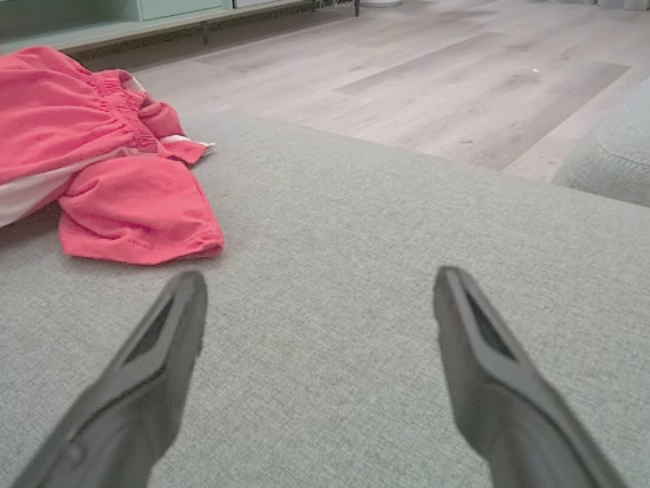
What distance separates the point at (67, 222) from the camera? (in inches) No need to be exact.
Approximately 14 in.

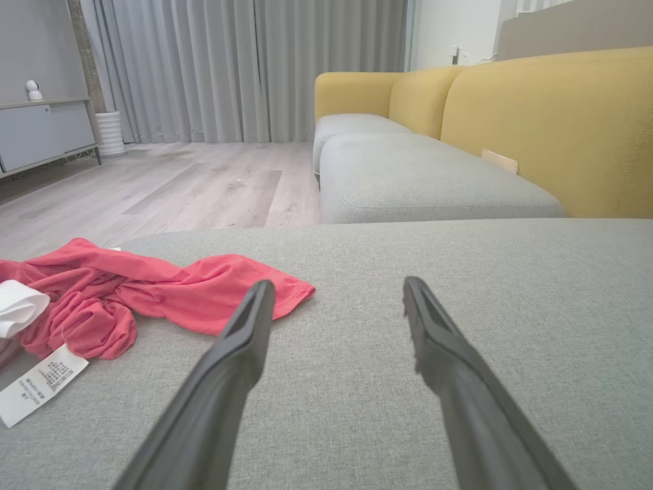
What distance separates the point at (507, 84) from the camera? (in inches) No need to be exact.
Approximately 44 in.

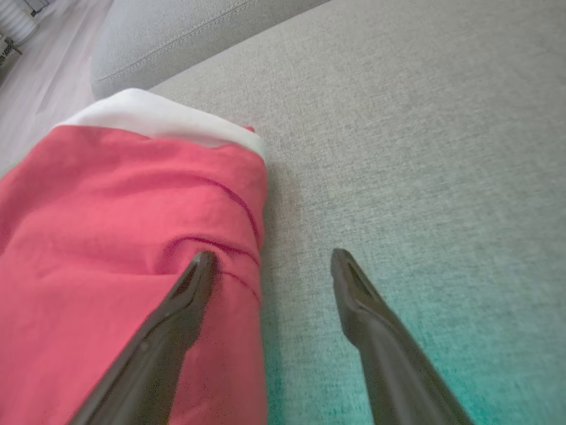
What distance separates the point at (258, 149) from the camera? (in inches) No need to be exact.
Approximately 5 in.

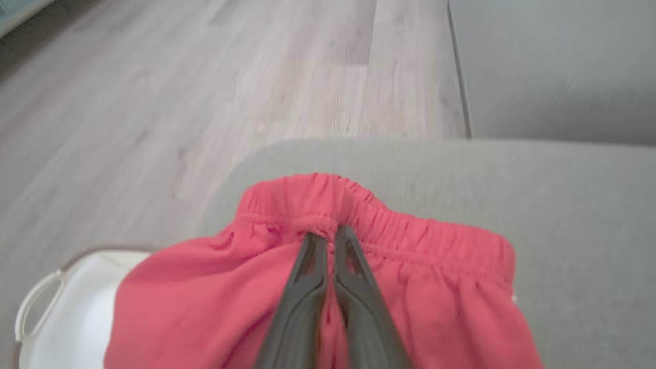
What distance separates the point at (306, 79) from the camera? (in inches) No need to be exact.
Approximately 43 in.

